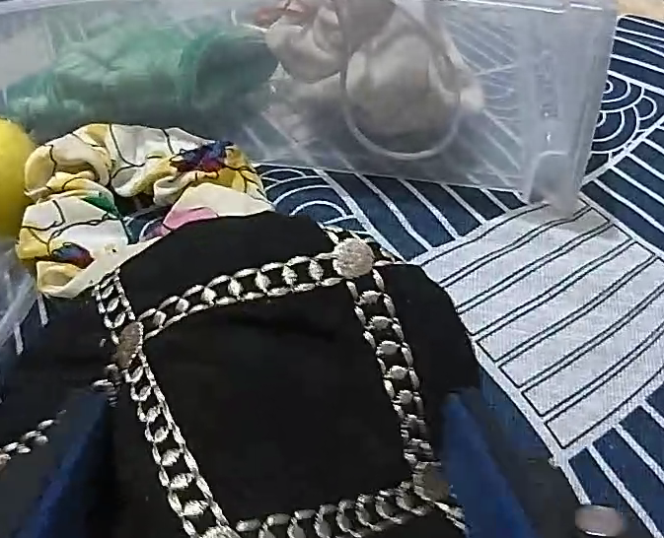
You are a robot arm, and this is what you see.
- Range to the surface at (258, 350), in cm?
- 11cm
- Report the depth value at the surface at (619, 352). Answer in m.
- 0.15m
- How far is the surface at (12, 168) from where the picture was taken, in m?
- 0.18m
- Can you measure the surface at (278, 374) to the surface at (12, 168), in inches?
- 5in
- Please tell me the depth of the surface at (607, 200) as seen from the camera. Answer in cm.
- 20cm
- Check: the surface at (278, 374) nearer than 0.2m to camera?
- yes
